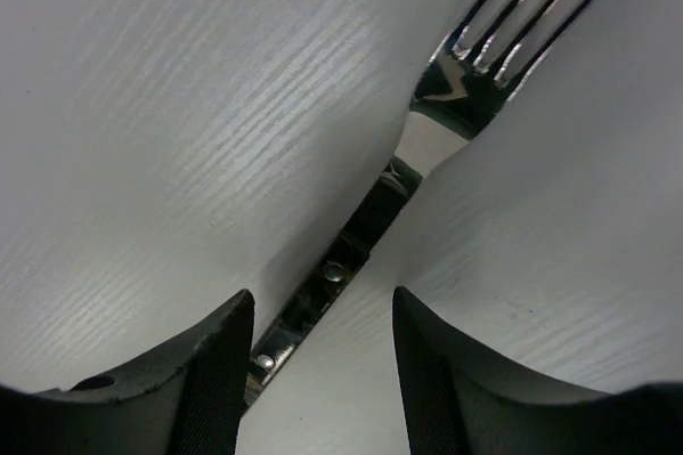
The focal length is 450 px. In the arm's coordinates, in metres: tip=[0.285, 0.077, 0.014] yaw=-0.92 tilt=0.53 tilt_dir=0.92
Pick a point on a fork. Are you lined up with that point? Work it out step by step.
Fork: pixel (484, 61)
Going straight down, the gripper lands at: (319, 292)
Error right in the image ≈ 0.045 m
Error up in the image ≈ 0.072 m
Image right, in the arm's axes = (cos(yaw), sin(yaw)) = (cos(-0.92), sin(-0.92)) = (0.606, -0.796)
Image up, in the arm's axes = (-sin(yaw), cos(yaw)) = (0.796, 0.606)
Move = error right · image right + error up · image up = 0.045 · (0.606, -0.796) + 0.072 · (0.796, 0.606) = (0.085, 0.008) m
Target = tip + move = (0.285, 0.077) + (0.085, 0.008) = (0.370, 0.085) m
Distance to move = √(0.085² + 0.008²) = 0.085 m
Lined up (within 0.02 m)? 0.085 ≥ 0.02, so no
